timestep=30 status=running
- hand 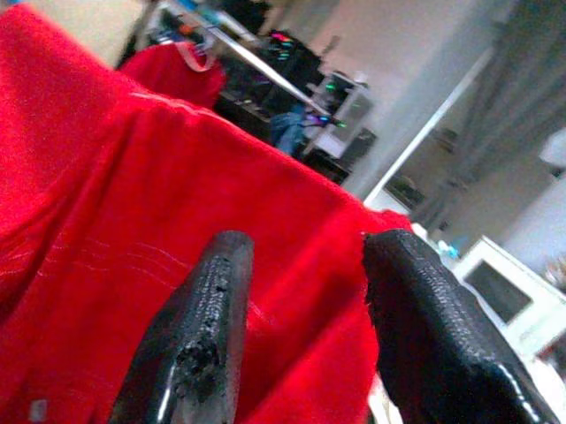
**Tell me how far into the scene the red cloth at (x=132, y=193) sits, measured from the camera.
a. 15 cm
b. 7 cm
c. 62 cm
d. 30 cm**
a

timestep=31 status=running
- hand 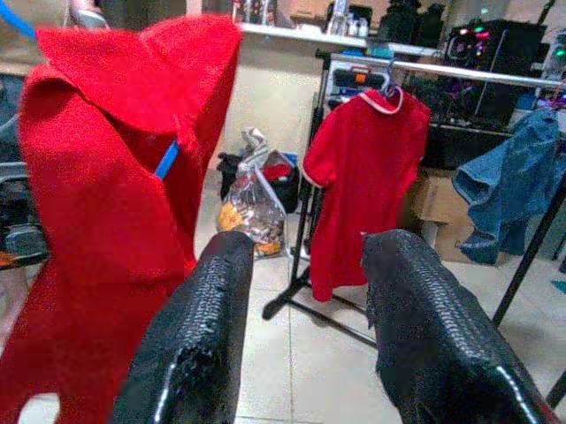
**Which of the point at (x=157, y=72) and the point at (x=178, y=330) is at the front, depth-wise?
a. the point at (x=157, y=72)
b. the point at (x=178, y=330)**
b

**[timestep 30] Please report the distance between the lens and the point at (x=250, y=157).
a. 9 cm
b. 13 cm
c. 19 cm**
b

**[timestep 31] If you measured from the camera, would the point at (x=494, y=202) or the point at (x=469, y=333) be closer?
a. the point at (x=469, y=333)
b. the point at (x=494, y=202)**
a

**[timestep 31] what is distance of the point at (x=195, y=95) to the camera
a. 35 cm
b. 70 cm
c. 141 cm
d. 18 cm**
a

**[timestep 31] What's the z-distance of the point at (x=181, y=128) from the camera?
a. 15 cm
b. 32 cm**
b

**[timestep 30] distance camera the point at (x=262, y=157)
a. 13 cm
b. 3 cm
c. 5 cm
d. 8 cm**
a

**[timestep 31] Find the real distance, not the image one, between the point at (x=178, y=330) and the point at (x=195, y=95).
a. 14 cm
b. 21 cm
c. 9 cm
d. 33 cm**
d

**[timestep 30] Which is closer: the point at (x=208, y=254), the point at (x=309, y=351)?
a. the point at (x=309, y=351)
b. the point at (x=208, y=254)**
b

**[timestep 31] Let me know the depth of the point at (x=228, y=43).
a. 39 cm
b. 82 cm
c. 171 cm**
a

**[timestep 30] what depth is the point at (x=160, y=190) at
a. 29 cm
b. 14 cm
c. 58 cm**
b

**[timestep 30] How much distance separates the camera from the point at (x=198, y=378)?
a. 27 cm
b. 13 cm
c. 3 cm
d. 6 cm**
d

